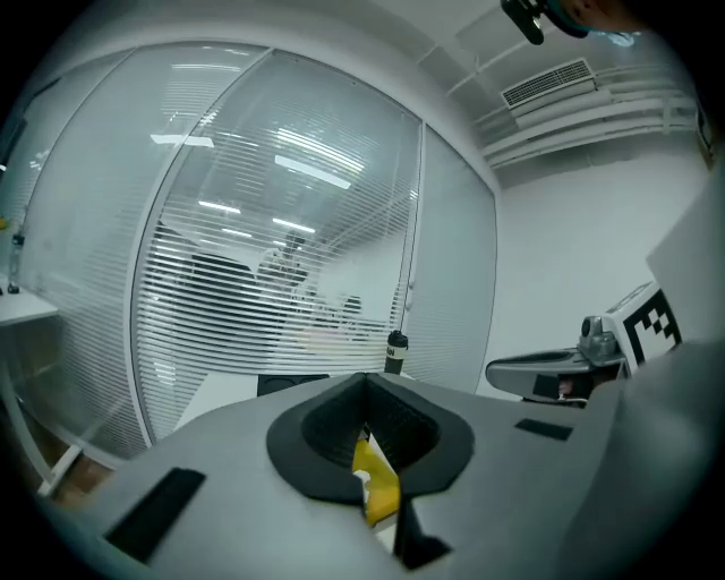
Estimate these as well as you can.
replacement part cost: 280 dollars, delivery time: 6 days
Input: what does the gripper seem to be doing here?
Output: it seems to be holding something yellow and white between its black fingers.
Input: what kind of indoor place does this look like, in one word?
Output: office
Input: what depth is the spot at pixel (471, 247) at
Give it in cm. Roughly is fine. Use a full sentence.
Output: In this image, the depth of the spot at pixel (471, 247) is roughly 111 centimetres.
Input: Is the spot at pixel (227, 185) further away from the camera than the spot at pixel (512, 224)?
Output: No.
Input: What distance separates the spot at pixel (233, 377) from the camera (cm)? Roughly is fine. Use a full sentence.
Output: The scene depth at the spot at pixel (233, 377) is 44 centimetres.
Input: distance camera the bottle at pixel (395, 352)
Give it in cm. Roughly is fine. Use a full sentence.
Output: The estimated depth of the bottle at pixel (395, 352) from the camera is 66 centimetres.
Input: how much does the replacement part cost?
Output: 280 dollars
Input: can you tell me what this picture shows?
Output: it's a fisheye view past a gripper with black jaws, looking at a glass partition with blinds, white walls and a second device with a black and white marker on the right.
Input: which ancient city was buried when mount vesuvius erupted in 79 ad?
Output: the roman city of pompeii was buried by the eruption.
